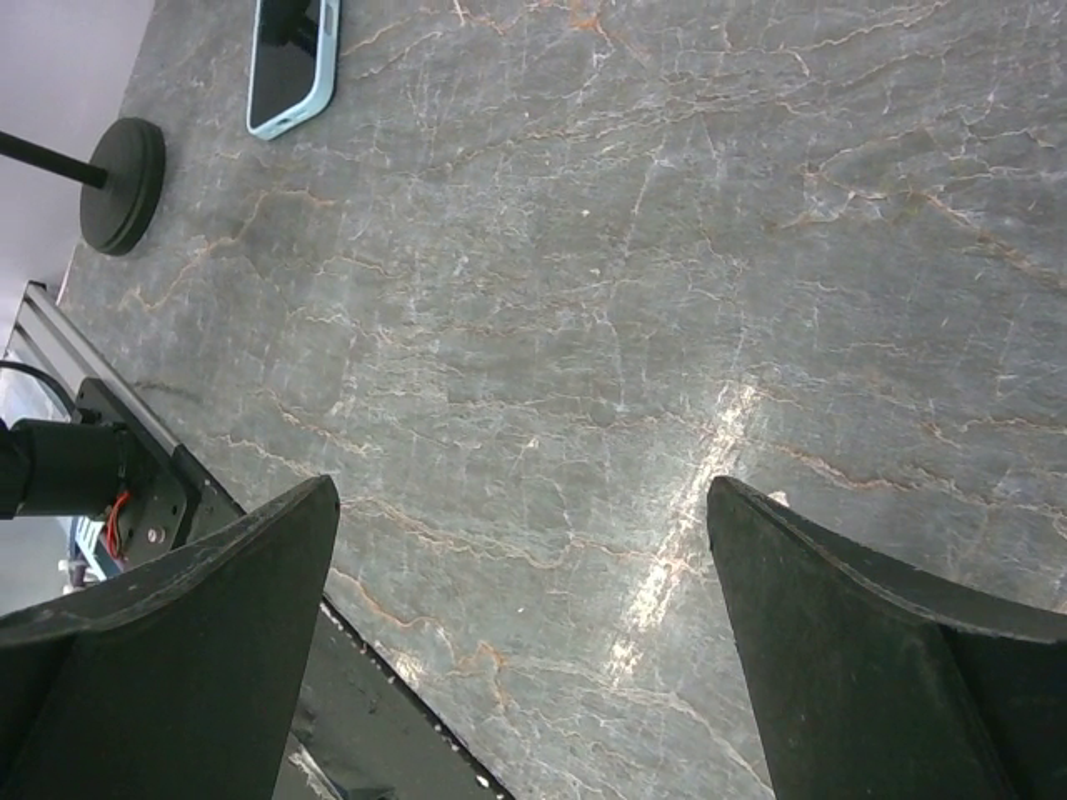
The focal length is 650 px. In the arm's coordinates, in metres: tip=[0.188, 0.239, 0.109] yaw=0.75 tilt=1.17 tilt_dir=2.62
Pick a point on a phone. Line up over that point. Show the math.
Phone: at (294, 42)
Where the gripper would land: (685, 506)
Offset right in the picture: about -0.222 m
Offset up in the picture: about 0.285 m
Picture right, in the arm's axes = (cos(yaw), sin(yaw)) = (cos(0.75), sin(0.75)) = (0.732, 0.682)
Picture up, in the arm's axes = (-sin(yaw), cos(yaw)) = (-0.682, 0.732)
Move = offset right * picture right + offset up * picture up = -0.222 * (0.732, 0.682) + 0.285 * (-0.682, 0.732) = (-0.357, 0.057) m
Target = tip + move = (0.188, 0.239) + (-0.357, 0.057) = (-0.169, 0.296) m
Distance to move = sqrt((-0.357)^2 + 0.057^2) = 0.362 m
Lined up to begin with (within 0.02 m)? 0.362 >= 0.02, so no
